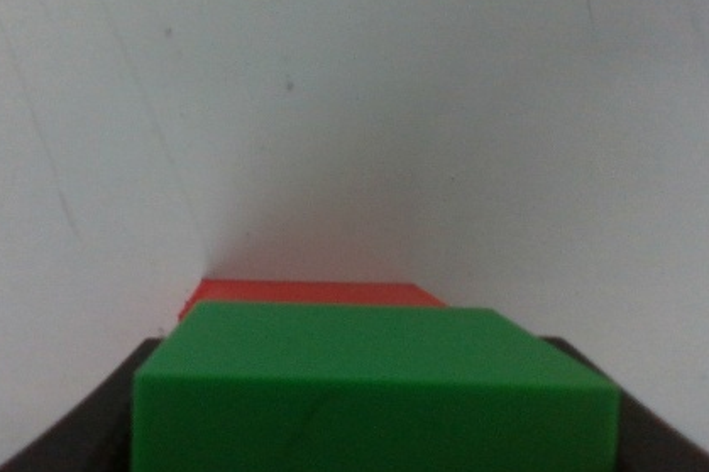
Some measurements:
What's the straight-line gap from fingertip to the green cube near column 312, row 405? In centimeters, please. about 3.9 centimeters
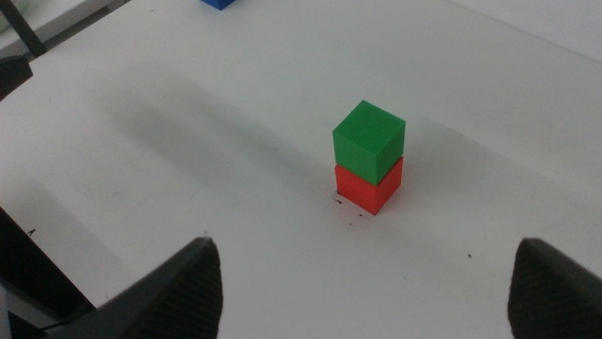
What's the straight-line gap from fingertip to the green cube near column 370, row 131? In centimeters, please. about 31.6 centimeters
